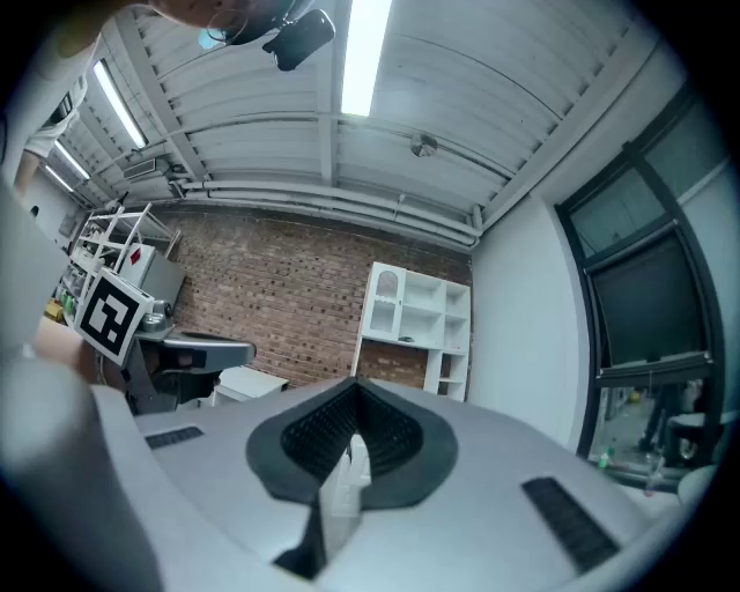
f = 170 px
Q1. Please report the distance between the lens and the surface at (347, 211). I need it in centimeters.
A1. 182 cm.

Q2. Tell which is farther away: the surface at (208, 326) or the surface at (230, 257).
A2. The surface at (230, 257).

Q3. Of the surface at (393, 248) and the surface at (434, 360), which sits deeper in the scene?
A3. The surface at (393, 248).

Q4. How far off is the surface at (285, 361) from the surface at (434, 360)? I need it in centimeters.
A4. 134 cm.

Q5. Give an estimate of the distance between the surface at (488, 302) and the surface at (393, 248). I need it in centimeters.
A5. 118 cm.

